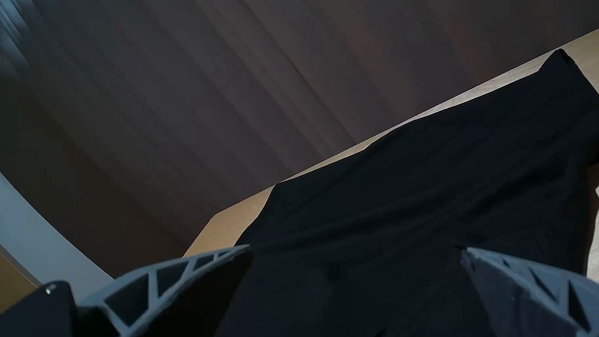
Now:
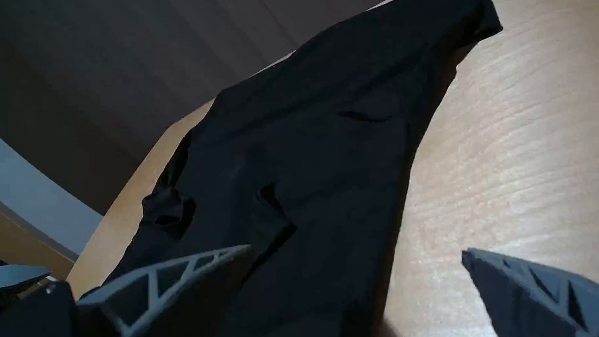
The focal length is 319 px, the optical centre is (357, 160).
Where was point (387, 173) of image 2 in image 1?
out of view
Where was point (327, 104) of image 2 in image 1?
[427, 224]
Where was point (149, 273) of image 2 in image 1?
on the gripper
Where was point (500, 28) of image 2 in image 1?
out of view
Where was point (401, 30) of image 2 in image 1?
[502, 136]
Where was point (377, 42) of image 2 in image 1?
[472, 148]
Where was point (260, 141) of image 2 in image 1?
[341, 261]
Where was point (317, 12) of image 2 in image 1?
[361, 95]
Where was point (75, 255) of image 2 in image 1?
out of view
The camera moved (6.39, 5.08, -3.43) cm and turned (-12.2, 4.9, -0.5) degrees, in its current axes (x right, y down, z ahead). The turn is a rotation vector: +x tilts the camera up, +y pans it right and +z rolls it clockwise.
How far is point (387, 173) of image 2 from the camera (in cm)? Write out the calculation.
Same point in image 1: out of view, so can't triangulate
Depth ≈ 19.7 cm
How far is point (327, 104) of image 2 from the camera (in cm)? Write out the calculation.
Same point in image 1: (427, 224)
Lens distortion: small
Without the rotation = (427, 224) rotated by (12.2, -4.9, 0.5) degrees = (397, 155)
Disparity in x = 397 - 327 = 70 px
Pixels from centre = 397 - 357 = 40 px
Depth = (focal length × move right - pixels from centre × move ahead) / disparity = (319 × 6.39 - 40 × (-3.43)) / 70 = (2038.41 - (-137.2)) / 70 = 2175.61 / 70 = 31.1 cm
